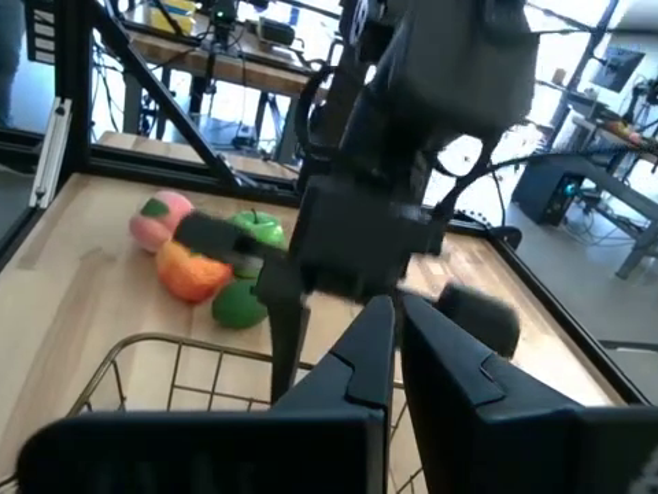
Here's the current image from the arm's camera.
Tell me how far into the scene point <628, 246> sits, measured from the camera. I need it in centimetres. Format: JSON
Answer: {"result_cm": 332.7}
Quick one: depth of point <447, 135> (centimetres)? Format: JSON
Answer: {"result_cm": 18.9}
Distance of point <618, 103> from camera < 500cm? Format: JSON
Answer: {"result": true}
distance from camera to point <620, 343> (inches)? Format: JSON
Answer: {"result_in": 89.5}
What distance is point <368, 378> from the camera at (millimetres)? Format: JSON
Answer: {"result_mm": 67}
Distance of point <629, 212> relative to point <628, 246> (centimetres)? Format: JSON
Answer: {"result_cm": 26.8}
